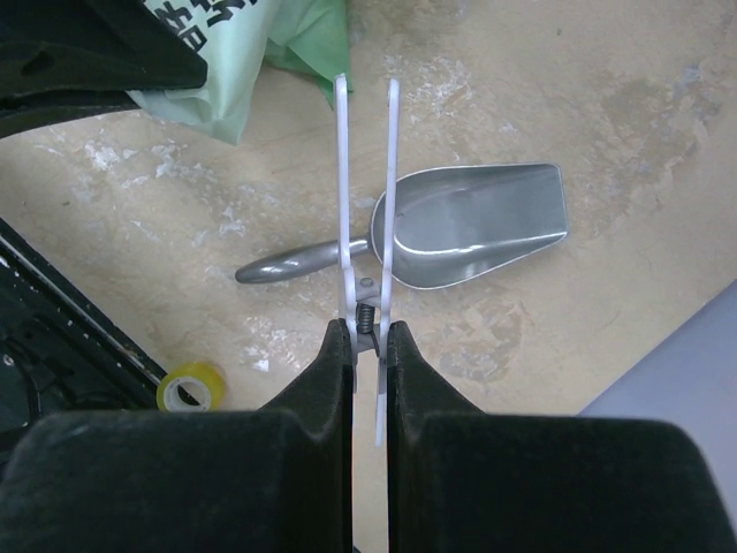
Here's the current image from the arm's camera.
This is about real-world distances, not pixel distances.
The vector from the point at (435, 172) to the point at (209, 52) has a length of 17 centimeters.
Checking the point at (435, 172) against the point at (209, 52), the one with less depth is the point at (209, 52).
Out of the point at (135, 233) and the point at (325, 389), closest to the camera is the point at (325, 389).
The distance from the camera to the point at (487, 287) is 36 centimeters.
The estimated distance from the point at (135, 233) to the point at (325, 389) is 31 centimeters.
